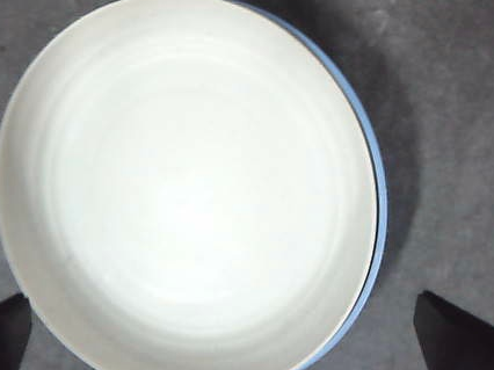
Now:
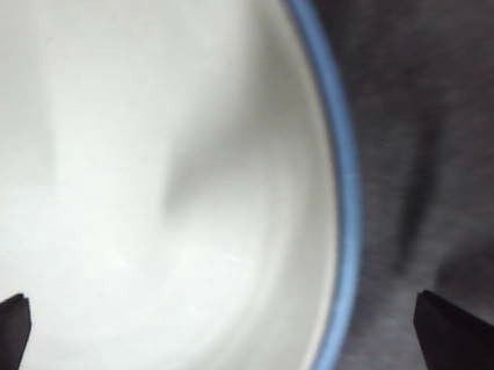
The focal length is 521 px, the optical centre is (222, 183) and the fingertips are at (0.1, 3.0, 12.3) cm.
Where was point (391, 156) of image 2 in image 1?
[400, 184]
